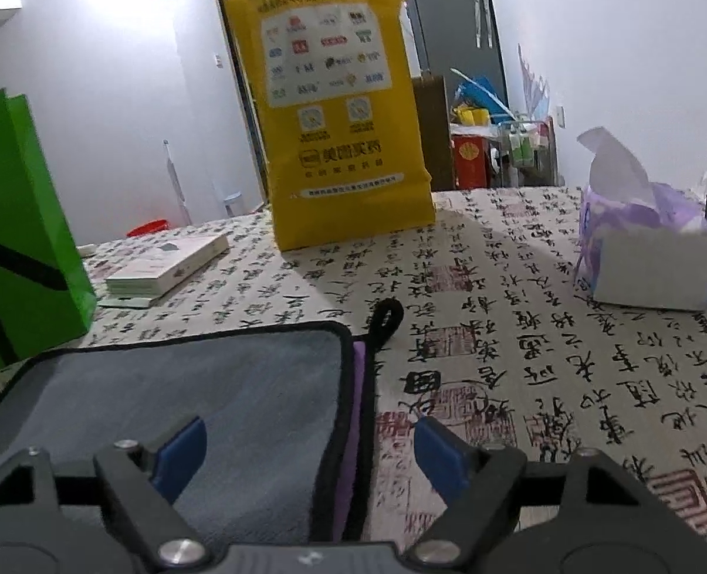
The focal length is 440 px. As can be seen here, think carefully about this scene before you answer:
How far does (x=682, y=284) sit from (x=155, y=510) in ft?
1.099

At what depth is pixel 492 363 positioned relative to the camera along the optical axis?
255mm

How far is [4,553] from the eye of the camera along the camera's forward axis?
38mm

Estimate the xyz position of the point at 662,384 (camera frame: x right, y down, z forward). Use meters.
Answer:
(0.183, 0.052, 0.204)

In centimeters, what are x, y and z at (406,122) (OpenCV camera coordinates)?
(5.7, -17.1, 42.8)

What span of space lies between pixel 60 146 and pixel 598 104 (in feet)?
11.244

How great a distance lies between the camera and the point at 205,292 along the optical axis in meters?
0.428

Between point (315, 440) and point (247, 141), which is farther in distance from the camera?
point (247, 141)

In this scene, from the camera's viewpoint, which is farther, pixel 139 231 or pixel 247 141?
pixel 247 141

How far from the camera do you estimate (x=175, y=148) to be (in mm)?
2672

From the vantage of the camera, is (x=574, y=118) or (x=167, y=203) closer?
(x=574, y=118)

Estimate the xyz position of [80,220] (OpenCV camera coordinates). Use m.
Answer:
(-2.137, -0.570, 2.935)

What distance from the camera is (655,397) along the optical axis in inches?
7.77

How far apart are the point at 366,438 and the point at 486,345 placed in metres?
0.110

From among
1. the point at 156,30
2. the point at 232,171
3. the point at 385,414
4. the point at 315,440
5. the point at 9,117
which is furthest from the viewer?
the point at 232,171

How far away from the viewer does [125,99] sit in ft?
8.273

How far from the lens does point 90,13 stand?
2.235m

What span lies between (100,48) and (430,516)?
3.344 meters

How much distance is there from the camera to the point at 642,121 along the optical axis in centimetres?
85.8

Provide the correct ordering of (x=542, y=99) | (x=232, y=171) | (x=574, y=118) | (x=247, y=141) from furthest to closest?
(x=247, y=141), (x=232, y=171), (x=542, y=99), (x=574, y=118)

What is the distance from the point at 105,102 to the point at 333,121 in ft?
9.733

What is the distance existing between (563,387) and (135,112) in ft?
10.203

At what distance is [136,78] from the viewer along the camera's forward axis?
8.064 ft
